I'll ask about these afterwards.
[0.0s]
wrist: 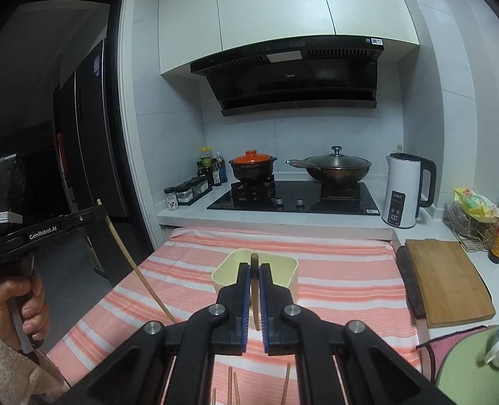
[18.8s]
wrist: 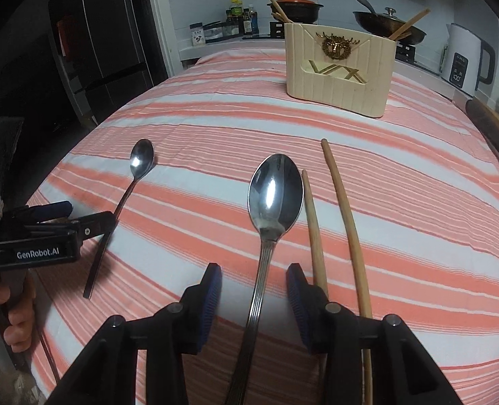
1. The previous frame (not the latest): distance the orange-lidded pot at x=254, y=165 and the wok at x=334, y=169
37.3cm
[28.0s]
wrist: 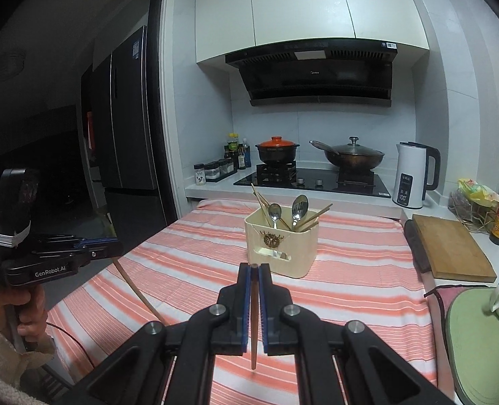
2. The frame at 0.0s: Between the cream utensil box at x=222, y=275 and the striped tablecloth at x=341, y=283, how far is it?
31.0cm
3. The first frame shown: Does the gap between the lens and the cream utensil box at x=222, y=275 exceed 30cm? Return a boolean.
True
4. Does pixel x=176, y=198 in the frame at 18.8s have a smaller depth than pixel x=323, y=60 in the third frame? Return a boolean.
True
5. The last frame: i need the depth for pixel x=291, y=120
127.5cm
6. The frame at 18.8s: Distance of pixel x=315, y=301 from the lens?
8.3cm
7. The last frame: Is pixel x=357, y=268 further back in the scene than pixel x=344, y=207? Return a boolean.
False
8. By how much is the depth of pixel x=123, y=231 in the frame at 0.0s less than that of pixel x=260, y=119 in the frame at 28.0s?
32.0cm
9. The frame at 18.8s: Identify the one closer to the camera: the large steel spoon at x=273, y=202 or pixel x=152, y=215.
The large steel spoon at x=273, y=202
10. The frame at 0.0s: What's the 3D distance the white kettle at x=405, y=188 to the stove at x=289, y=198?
51.7cm
